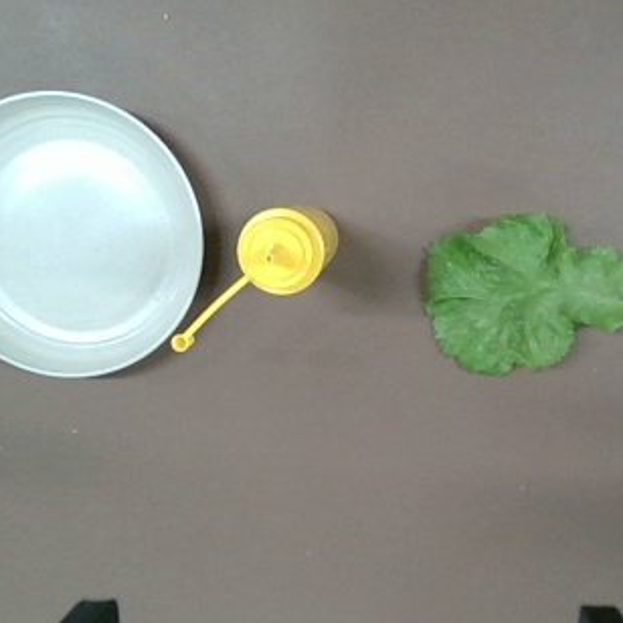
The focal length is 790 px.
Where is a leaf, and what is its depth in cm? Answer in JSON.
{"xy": [512, 290], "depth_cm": 56.3}
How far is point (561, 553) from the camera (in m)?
0.610
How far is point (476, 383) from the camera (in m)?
0.587
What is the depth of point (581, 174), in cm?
55.9
